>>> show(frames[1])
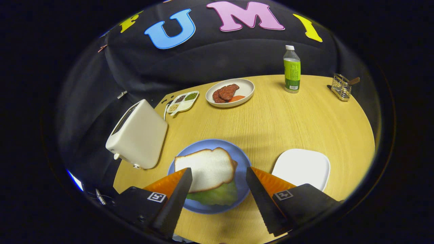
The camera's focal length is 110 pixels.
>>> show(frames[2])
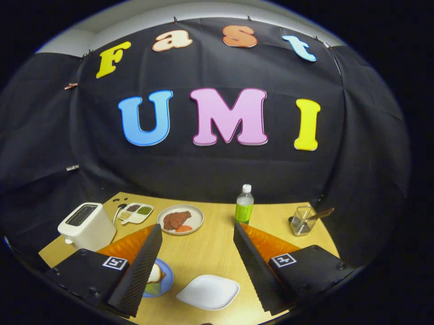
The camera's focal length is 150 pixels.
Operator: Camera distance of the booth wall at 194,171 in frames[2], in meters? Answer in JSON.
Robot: {"result_m": 0.724}
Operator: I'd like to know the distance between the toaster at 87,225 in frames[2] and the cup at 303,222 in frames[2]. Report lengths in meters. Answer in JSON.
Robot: {"result_m": 0.723}
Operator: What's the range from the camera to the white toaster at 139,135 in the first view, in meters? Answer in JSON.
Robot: {"result_m": 0.246}
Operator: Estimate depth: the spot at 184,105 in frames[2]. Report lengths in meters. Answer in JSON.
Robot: {"result_m": 0.628}
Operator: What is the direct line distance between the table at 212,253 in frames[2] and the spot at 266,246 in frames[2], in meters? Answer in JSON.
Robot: {"result_m": 0.405}
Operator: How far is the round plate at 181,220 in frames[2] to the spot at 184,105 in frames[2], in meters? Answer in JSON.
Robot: {"result_m": 0.586}
